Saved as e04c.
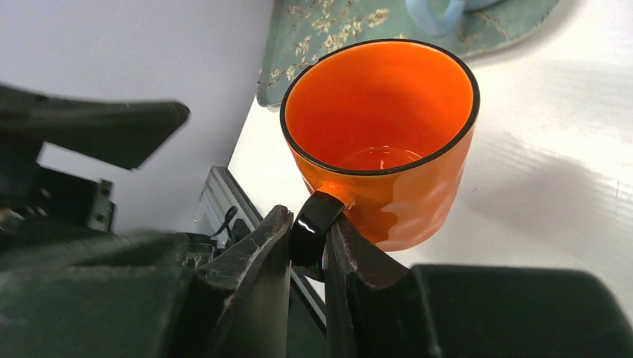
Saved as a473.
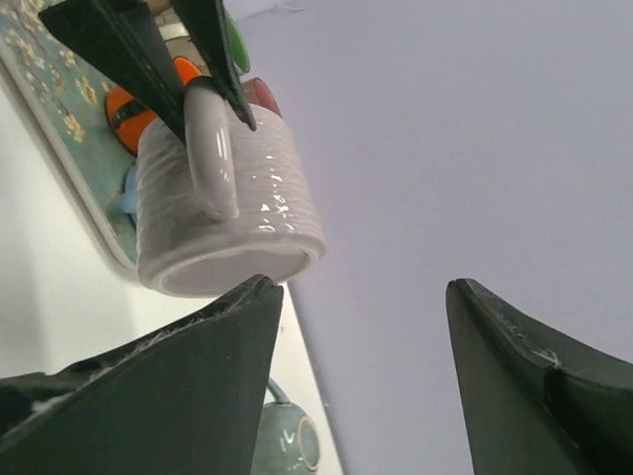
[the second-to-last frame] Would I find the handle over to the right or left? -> right
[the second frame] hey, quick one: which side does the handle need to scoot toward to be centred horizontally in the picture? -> right
